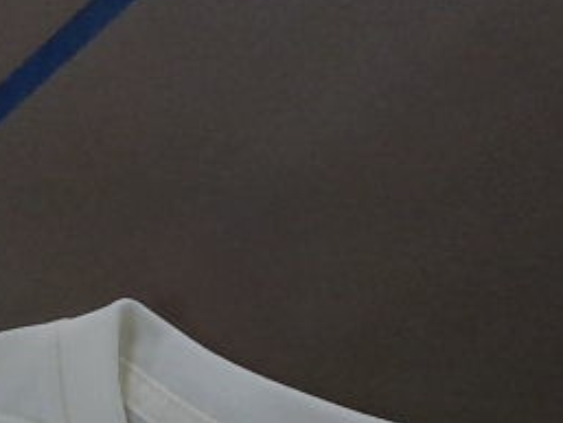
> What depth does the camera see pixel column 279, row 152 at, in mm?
294 mm.
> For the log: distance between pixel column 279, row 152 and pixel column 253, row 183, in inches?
Close to 0.5 in.
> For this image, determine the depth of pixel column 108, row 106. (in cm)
The camera is 31.0 cm from pixel column 108, row 106.
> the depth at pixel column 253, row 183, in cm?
29.4 cm.
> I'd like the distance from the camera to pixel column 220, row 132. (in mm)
Roughly 299 mm.
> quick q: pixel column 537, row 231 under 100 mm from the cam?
No.
